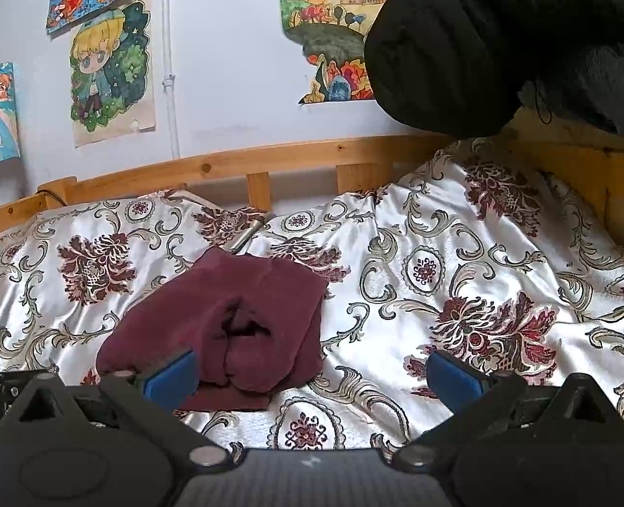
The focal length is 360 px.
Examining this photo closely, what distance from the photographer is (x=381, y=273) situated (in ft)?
1.555

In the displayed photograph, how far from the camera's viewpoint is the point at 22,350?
33.9cm

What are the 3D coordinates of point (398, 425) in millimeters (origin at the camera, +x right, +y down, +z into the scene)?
(67, 133, 249)

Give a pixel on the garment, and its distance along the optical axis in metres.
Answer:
(233,332), 0.304 metres

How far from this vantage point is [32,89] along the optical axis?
27.79 inches

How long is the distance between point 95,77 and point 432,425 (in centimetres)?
99.3

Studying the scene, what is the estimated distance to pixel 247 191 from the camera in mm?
750

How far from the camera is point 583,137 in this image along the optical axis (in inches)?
16.09

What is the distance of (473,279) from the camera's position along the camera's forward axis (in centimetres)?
39.6

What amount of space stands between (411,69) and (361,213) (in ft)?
0.829

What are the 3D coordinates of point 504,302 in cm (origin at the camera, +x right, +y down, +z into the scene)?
(20.3, 5.0, 33.3)

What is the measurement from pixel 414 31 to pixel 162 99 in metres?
0.596

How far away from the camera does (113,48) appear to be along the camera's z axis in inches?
27.09

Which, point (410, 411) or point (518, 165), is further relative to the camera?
point (518, 165)

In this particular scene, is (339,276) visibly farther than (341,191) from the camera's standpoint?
No

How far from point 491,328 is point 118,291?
1.721 ft

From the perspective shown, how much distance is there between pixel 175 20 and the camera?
2.215 ft

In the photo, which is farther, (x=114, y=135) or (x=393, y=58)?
(x=114, y=135)
